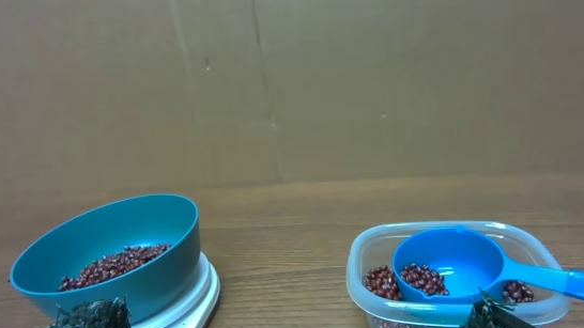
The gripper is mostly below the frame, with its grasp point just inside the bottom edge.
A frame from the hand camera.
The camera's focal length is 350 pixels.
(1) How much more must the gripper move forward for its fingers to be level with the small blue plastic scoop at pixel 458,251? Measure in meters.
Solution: Around 0.196m.
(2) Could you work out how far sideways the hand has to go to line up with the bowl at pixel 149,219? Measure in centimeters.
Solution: Left by 18.1cm.
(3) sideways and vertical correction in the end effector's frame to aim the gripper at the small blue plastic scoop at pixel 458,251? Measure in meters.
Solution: Right by 0.144m and down by 0.112m.
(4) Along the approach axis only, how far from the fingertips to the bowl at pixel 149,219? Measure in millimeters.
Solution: Around 287mm.
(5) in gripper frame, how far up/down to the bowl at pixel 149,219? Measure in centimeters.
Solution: Down by 13.1cm.
